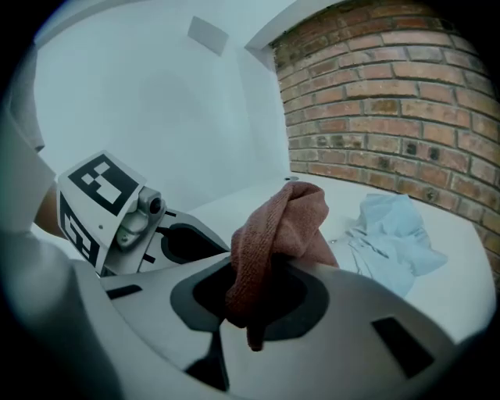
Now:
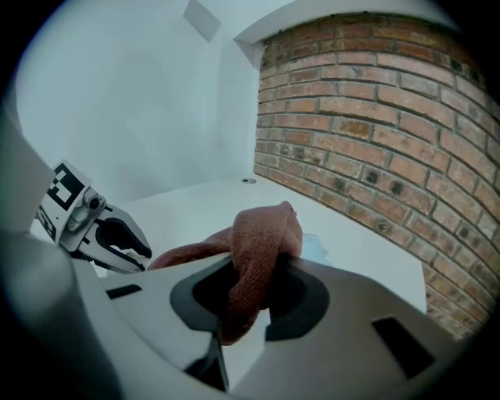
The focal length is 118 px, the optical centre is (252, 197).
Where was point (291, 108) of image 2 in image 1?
[319, 100]
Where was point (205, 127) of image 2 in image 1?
[240, 133]
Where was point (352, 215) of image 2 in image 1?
[402, 190]
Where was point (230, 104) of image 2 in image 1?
[258, 108]
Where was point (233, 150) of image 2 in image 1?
[269, 151]
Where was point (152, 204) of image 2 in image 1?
[202, 214]
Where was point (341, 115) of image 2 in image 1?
[369, 97]
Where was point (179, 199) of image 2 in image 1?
[229, 205]
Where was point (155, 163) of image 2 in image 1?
[197, 174]
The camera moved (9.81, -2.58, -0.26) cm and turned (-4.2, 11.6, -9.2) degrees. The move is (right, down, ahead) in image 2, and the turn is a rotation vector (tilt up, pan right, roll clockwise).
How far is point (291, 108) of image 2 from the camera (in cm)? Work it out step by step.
Same point in image 1: (319, 100)
Lens distortion: too large to triangulate
Depth by eye ≈ 37.3 cm
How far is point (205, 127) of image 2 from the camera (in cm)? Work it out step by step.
Same point in image 1: (240, 133)
Lens distortion: too large to triangulate
Depth by eye ≈ 42.4 cm
